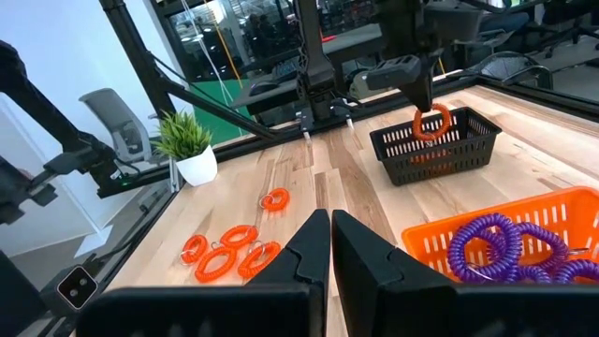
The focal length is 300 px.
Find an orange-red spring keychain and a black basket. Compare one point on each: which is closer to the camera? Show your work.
Orange-red spring keychain: at (275, 200), depth ≈ 51.0 cm
Black basket: at (416, 160), depth ≈ 40.8 cm
Depths: 40.8 < 51.0
Closer: black basket
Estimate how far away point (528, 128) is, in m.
0.47
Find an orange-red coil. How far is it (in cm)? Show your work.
Pixel: (204, 277)
Opposite edges: (194, 274), (236, 253)
Size in pixels = √((236 − 194)² + (274 − 253)²) = 47 px
Real size ≈ 5.7 cm
Distance from the camera = focal length × real size ÷ size in pixels = 300 × 5.7 ÷ 47 = 36.4 cm
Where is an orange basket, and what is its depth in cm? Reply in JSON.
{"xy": [562, 211], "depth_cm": 24.8}
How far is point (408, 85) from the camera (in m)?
0.40
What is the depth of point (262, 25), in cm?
369.6
